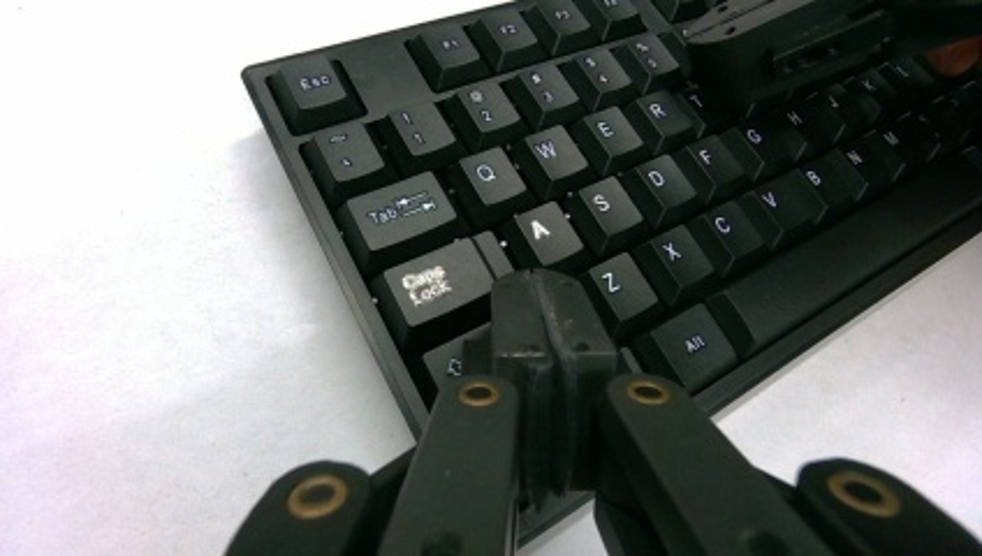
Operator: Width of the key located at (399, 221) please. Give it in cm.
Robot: 1.7 cm
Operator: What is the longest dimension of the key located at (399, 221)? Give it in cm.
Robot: 2.5 cm
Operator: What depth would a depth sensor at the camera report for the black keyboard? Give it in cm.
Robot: 13.1 cm
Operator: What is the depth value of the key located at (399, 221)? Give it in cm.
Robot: 11.4 cm
